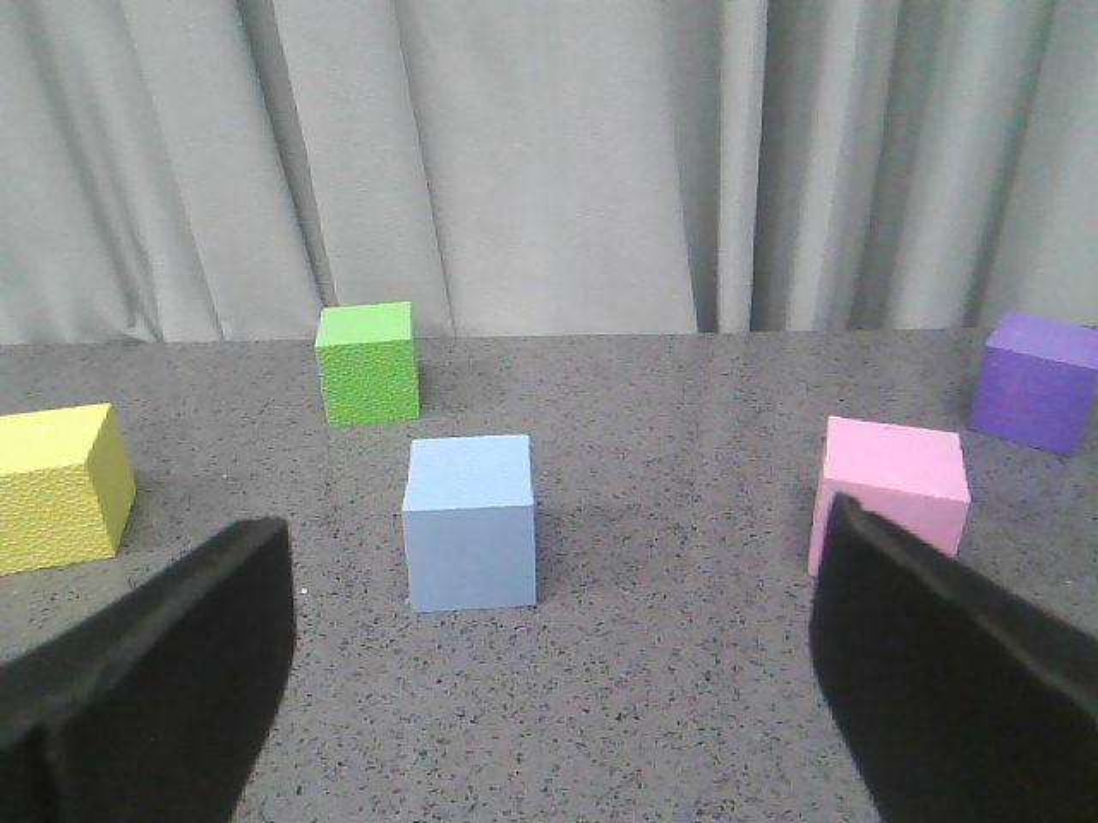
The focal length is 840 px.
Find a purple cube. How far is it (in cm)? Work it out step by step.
Location: (1038, 372)
Edges: (1025, 443), (1050, 321)
Size in pixels = sqrt((1050 - 1025)^2 + (443 - 321)^2) = 125 px
Real size: about 7.9 cm
Depth = focal length * real size / size in pixels = 840 * 7.9 / 125 = 53.1 cm
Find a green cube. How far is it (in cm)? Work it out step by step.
Location: (364, 342)
Edges: (361, 306), (372, 420)
Size in pixels = sqrt((372 - 361)^2 + (420 - 306)^2) = 115 px
Real size: about 7.9 cm
Depth = focal length * real size / size in pixels = 840 * 7.9 / 115 = 57.7 cm
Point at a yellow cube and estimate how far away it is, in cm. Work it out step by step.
Location: (66, 475)
Edges: (53, 411), (71, 561)
Size in pixels = sqrt((71 - 53)^2 + (561 - 411)^2) = 151 px
Real size: about 8.1 cm
Depth = focal length * real size / size in pixels = 840 * 8.1 / 151 = 45.1 cm
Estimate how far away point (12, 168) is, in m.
0.619
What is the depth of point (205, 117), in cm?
59.8
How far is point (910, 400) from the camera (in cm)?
57.1
